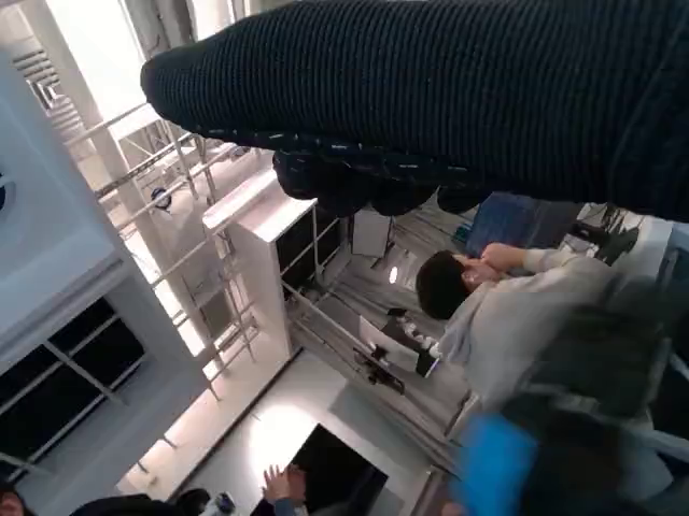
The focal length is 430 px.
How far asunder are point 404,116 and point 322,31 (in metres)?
0.02

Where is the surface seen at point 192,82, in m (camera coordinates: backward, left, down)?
(-0.080, 0.028, -0.032)

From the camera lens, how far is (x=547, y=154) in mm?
60

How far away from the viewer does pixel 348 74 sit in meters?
0.07

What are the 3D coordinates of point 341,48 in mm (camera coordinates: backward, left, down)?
(-67, 0, -32)

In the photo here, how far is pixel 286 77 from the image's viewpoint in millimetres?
72

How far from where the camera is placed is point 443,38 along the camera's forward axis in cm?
6.2

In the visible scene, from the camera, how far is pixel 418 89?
0.06 meters

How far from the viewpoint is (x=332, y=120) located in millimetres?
71

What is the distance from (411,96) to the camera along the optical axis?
0.212 ft

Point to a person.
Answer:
(506, 313)

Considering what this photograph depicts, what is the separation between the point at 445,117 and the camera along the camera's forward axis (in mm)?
64

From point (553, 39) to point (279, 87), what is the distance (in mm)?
42
